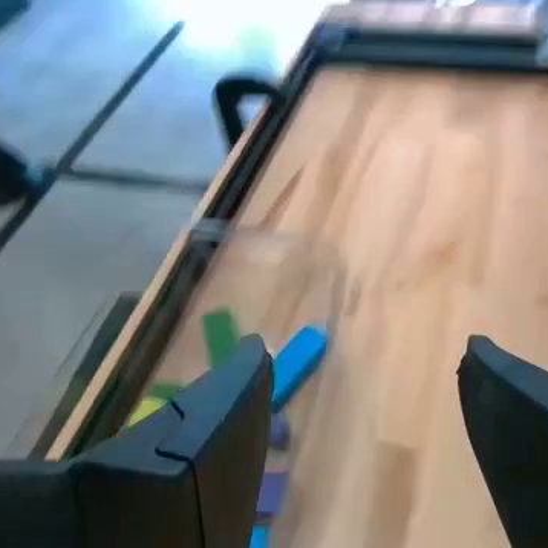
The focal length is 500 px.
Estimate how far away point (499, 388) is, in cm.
8.4
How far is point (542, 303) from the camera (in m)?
0.41
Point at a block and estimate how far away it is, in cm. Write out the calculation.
Pixel: (299, 357)
Opposite edges: (278, 354), (307, 378)
Apparent size = sqrt((307 - 278)**2 + (378 - 354)**2) = 38 px
Actual size ~ 2.9 cm
Distance from the camera = focal length * actual size / apparent size = 500 * 2.9 / 38 = 38.2 cm
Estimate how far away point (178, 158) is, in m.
2.01
